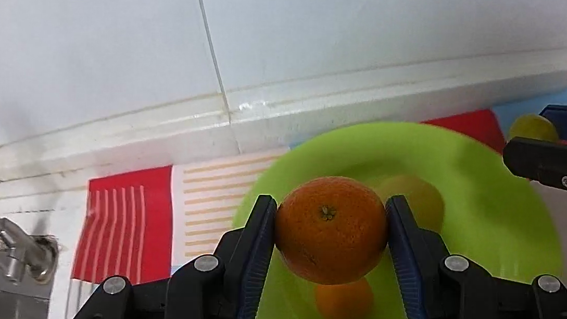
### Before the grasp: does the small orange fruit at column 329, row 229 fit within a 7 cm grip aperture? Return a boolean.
true

